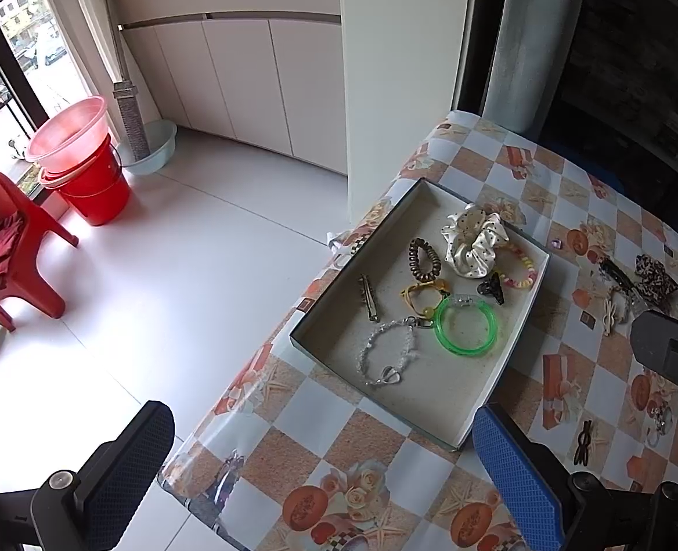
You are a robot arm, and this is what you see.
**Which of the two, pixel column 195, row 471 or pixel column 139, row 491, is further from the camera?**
Pixel column 195, row 471

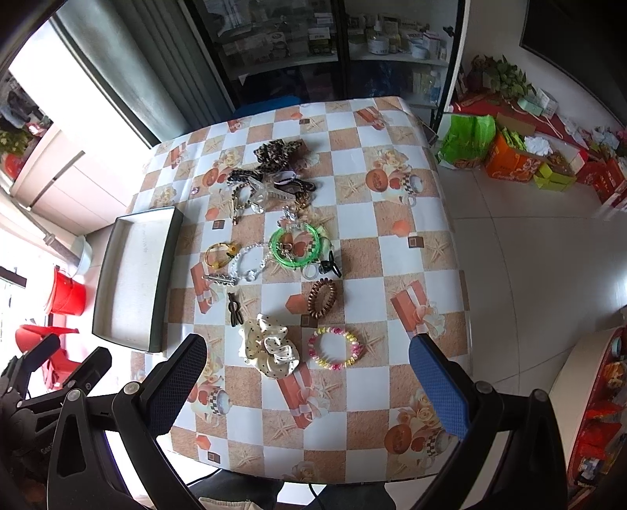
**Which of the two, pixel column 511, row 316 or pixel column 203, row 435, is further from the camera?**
Pixel column 511, row 316

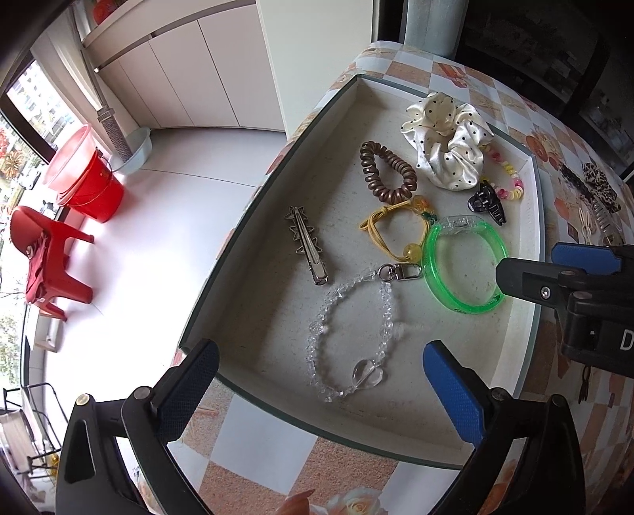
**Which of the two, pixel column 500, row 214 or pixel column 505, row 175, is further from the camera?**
Pixel column 505, row 175

